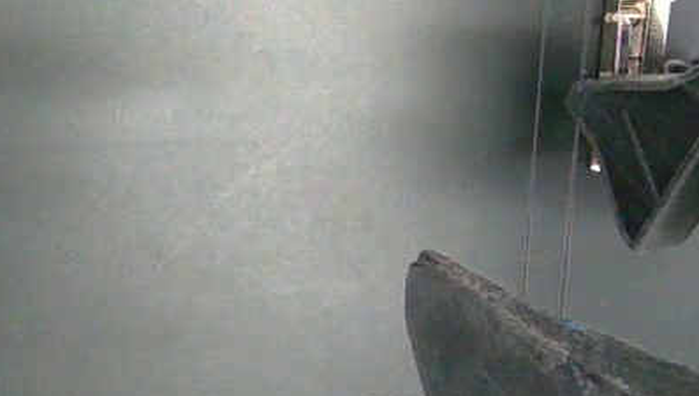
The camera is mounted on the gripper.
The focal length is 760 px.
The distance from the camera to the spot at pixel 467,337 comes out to 12.3 cm.
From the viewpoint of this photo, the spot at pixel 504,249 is 35.9 cm away.
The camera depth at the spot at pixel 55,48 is 27.2 cm.
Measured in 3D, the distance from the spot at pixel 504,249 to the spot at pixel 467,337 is 24.1 cm.
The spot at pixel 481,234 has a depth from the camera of 35.4 cm.
